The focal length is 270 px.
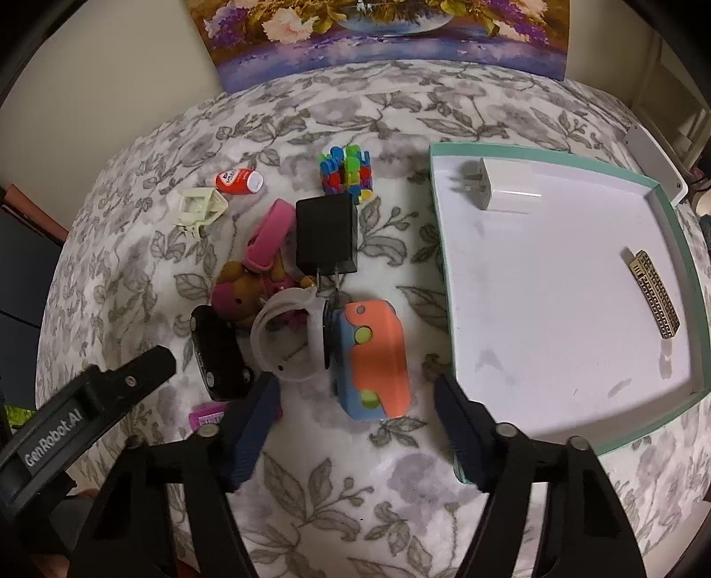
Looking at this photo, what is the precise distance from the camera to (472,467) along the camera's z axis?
0.219ft

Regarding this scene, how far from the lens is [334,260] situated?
169 mm

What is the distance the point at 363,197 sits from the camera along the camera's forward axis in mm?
200

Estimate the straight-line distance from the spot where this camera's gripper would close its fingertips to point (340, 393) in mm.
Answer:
31

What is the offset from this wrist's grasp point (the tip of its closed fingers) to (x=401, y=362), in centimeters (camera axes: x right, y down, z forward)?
(2.6, -0.5, 2.0)

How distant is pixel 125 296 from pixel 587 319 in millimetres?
447

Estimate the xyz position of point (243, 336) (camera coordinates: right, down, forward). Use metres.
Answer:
(-0.083, 0.023, 0.192)

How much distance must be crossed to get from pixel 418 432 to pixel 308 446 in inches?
2.81

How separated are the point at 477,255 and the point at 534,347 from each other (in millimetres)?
74

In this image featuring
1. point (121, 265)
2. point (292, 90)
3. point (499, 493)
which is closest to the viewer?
point (499, 493)

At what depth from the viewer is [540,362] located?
14.4 centimetres

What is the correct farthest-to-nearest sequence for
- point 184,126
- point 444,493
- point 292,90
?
point 184,126 > point 292,90 > point 444,493

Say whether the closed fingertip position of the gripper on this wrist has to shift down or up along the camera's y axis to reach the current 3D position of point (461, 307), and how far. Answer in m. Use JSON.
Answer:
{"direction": "up", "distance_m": 0.035}

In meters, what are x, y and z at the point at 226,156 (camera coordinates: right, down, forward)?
(-0.147, -0.171, 0.254)

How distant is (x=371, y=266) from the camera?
18.8 cm

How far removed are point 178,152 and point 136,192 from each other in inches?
3.81

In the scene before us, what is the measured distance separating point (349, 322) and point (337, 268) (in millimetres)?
39

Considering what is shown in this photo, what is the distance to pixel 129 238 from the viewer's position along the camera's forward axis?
0.257 meters

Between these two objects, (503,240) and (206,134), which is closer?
(503,240)

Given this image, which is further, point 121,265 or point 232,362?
point 121,265

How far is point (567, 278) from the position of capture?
155mm

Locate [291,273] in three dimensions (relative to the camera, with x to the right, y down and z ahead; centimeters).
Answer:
(-4.2, -2.1, 17.9)

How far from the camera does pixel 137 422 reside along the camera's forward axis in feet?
0.614

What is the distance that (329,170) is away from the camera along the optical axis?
0.572 feet

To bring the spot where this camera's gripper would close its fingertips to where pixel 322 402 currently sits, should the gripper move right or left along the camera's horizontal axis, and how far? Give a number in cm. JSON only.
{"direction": "left", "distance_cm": 2.2}

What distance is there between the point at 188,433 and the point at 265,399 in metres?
0.146

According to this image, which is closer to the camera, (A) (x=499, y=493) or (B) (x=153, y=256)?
(A) (x=499, y=493)
